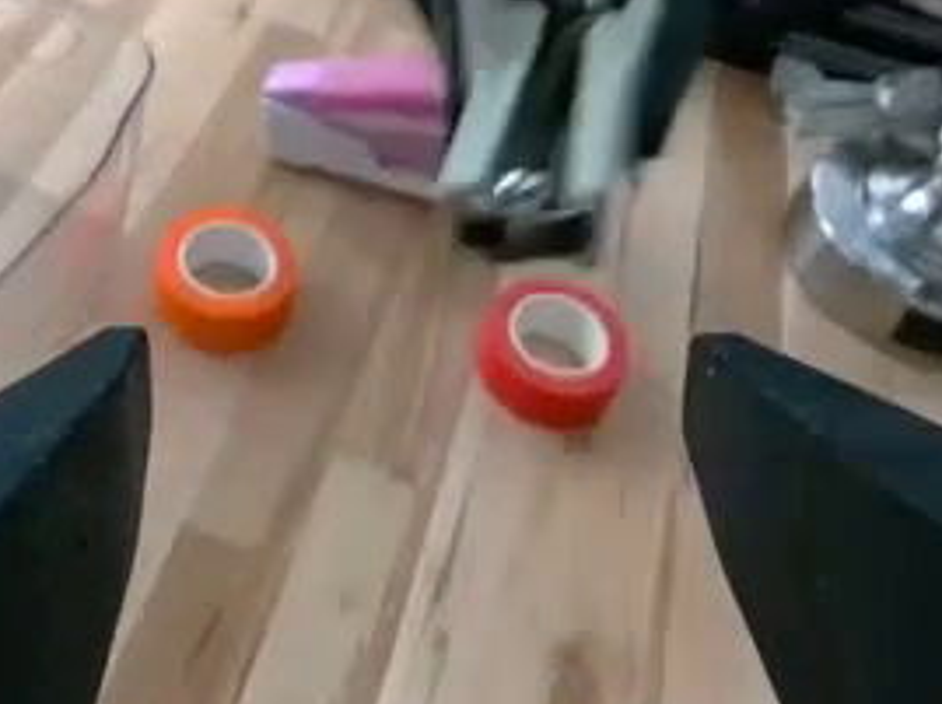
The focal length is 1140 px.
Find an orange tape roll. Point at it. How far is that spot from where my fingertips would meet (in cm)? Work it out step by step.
Where the fingertips would meet: pixel (424, 403), depth ≈ 11.0 cm
Orange tape roll: pixel (222, 253), depth ≈ 49.6 cm
Forward = object depth - fingertip depth = 49.6 - 11.0 = 38.6 cm
Right of the fingertips ≈ -5.2 cm
Down from the fingertips ≈ 0.2 cm
Distance = sqrt(forward^2 + right^2 + down^2) = sqrt(38.6^2 + (-5.2)^2 + 0.2^2) = 38.9 cm
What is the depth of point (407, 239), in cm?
54.1
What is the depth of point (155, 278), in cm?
47.7
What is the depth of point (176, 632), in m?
0.392
